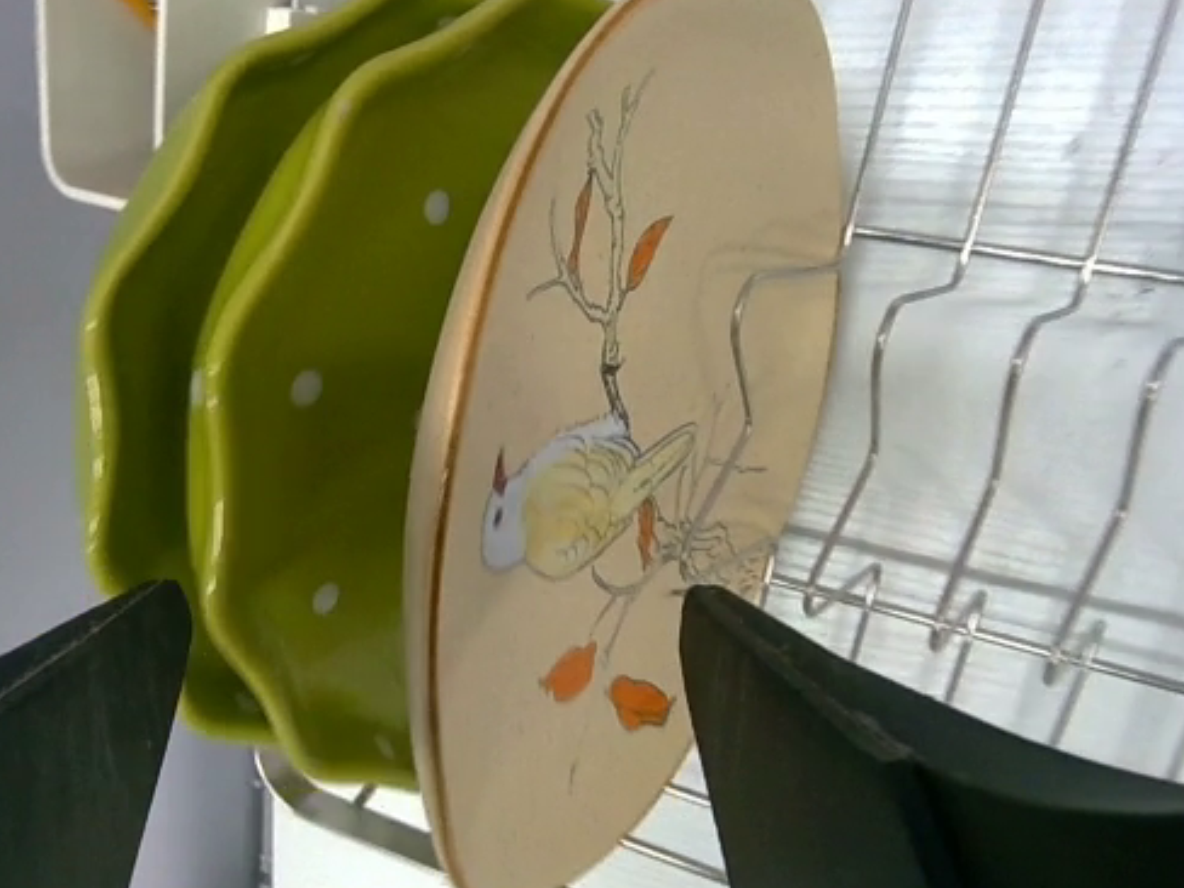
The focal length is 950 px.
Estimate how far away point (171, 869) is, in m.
0.450
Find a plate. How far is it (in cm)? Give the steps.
Location: (323, 333)
Edge pixels: (270, 719), (441, 31)
Size in pixels = sqrt((441 - 270)**2 + (719 - 31)**2) = 709 px
True size ~ 13.4 cm
Distance from the camera = focal length * true size / size in pixels = 950 * 13.4 / 709 = 18.0 cm
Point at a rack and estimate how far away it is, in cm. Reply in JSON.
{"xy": [1020, 537], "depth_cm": 28.8}
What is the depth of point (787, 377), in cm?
26.7
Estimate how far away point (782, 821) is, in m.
0.105
